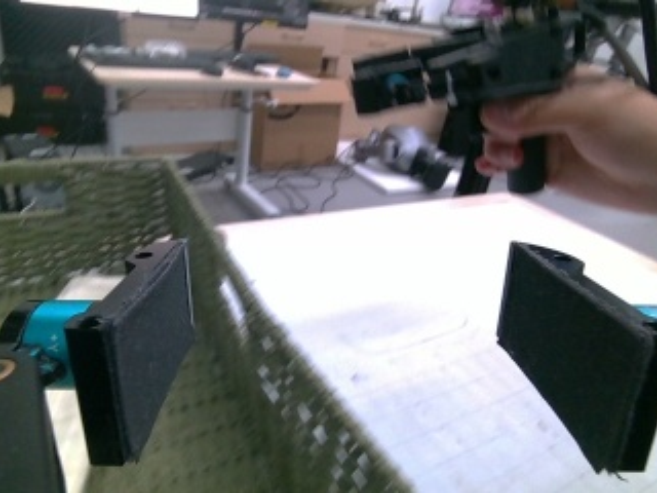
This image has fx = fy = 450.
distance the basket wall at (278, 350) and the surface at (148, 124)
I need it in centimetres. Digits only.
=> 185.2
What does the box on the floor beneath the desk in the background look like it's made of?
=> Cardboard
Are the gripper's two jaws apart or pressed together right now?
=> Apart, the gripper is open
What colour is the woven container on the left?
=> Olive green
